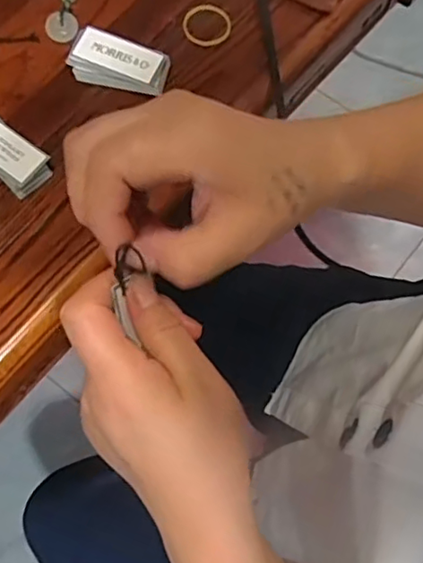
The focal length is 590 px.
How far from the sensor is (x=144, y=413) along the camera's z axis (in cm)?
22.9

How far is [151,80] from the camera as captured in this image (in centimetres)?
39.5

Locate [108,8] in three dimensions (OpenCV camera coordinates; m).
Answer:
(-0.074, -0.191, 0.448)

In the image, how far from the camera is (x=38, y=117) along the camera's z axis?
1.313 ft

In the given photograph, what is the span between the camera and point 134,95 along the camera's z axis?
1.343 feet

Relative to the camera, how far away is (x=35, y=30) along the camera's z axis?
1.399 ft

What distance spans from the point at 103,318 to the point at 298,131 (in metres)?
0.118

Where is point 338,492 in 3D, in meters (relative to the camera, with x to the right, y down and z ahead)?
(0.074, 0.125, 0.330)

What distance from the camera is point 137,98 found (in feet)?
1.345

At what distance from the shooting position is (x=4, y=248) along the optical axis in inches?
14.59

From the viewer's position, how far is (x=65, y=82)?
411 mm

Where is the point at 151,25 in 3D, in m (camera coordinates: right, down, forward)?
(-0.042, -0.174, 0.434)

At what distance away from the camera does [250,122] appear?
0.254m

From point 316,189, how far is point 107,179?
90mm
